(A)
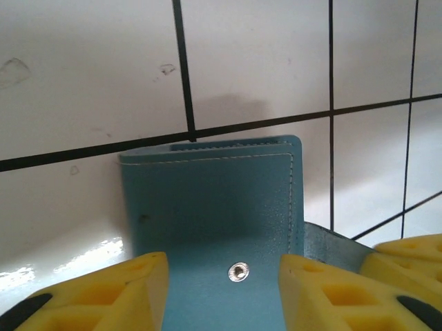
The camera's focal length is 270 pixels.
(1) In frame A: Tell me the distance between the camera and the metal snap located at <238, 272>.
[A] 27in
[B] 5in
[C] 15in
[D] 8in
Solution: [B]
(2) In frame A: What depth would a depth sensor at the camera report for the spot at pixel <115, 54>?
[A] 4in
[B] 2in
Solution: [A]
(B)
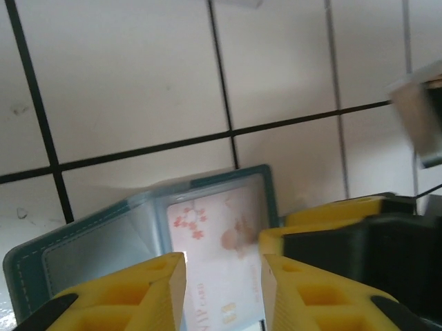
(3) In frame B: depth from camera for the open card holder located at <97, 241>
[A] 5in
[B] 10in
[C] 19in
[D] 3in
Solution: [A]
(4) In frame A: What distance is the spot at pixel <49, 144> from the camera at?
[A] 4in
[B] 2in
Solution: [A]
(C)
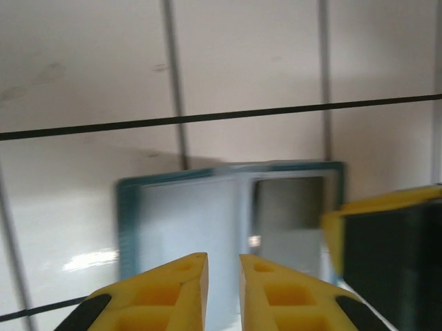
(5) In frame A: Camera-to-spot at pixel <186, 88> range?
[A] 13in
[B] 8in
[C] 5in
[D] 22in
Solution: [C]
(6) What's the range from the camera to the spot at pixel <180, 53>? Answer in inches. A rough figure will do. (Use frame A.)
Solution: 5in
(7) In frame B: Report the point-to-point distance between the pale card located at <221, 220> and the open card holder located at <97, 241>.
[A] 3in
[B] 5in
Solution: [A]
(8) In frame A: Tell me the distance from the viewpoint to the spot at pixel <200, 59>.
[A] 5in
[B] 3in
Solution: [A]
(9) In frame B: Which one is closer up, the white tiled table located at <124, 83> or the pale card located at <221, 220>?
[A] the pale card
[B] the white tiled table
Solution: [B]
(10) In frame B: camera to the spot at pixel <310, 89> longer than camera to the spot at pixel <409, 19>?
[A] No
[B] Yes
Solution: [A]
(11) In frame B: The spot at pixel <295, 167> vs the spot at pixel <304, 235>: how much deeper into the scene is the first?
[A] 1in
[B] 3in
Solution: [B]
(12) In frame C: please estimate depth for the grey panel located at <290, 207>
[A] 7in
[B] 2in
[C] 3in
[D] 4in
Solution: [A]
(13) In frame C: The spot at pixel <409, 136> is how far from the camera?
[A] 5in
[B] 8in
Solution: [B]
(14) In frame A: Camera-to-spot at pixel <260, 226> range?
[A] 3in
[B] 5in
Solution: [B]
